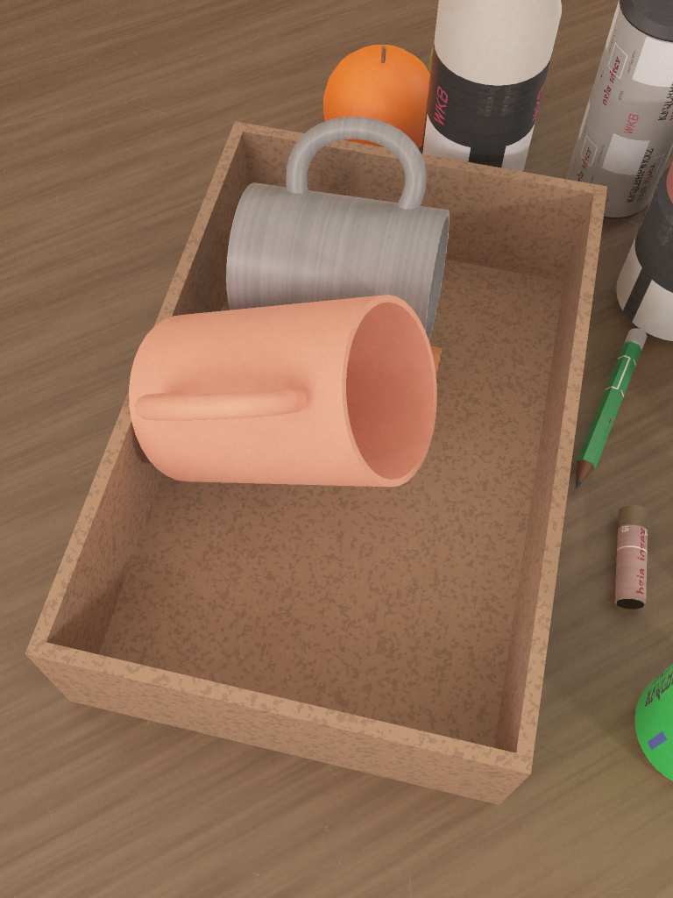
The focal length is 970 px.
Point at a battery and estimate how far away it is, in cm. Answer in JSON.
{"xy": [632, 557], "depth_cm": 46.7}
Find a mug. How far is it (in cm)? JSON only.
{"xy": [338, 233], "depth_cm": 43.6}
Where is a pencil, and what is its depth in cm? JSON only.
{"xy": [609, 404], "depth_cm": 51.3}
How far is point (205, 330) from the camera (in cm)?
41.9
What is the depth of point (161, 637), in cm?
45.7
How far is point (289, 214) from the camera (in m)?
0.442
